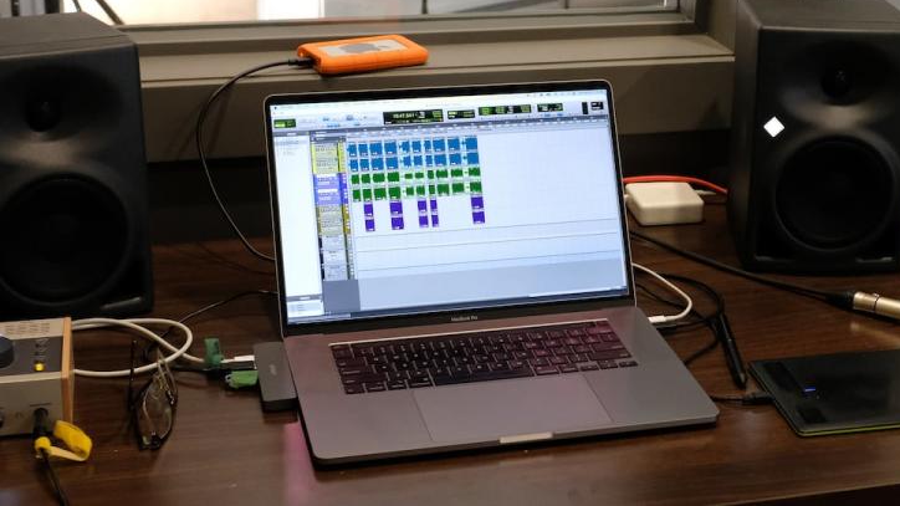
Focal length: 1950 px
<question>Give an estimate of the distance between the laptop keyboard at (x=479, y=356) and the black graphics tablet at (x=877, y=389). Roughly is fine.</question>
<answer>0.4 m</answer>
